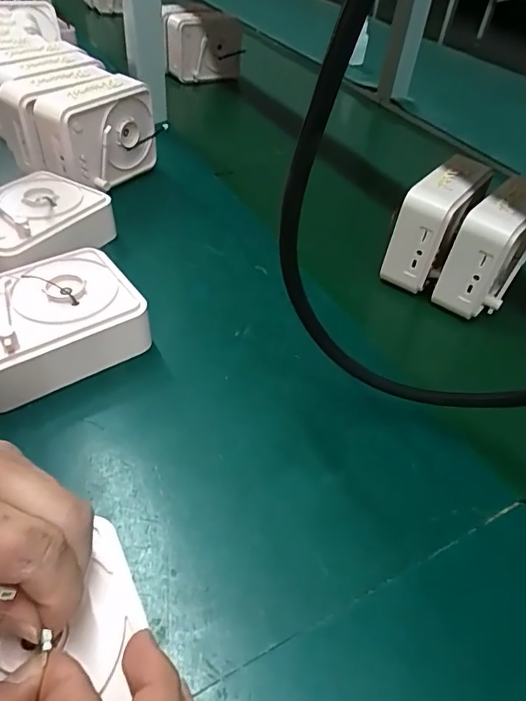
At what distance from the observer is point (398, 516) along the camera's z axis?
11.59 inches

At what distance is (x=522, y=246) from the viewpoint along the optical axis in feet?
1.381

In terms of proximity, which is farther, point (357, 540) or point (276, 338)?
point (276, 338)

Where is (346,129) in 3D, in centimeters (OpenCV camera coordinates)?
(17.9, -47.6, 105.4)

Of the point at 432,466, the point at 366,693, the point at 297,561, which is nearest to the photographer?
the point at 366,693

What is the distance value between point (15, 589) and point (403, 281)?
1.289ft

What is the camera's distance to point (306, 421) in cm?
34.3

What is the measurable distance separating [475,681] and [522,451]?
161mm

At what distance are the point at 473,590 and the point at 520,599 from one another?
1.08 inches

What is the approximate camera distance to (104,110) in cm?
48.7

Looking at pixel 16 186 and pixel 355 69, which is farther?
pixel 355 69

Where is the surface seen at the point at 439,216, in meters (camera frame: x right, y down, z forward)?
(0.150, -0.113, 0.415)

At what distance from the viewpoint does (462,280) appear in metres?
0.428

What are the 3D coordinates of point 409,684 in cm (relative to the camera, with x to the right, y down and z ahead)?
(7.1, 16.2, 23.8)

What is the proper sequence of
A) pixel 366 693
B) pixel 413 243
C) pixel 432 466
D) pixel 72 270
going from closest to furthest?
pixel 366 693
pixel 432 466
pixel 72 270
pixel 413 243

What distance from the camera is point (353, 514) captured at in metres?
0.296

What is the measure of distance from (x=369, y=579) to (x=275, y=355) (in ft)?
0.587

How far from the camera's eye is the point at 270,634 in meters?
0.247

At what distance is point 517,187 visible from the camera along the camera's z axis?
43.1cm

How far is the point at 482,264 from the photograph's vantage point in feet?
1.341

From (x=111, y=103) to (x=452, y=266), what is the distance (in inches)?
14.47

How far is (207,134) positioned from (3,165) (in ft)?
1.089

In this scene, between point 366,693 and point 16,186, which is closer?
point 366,693
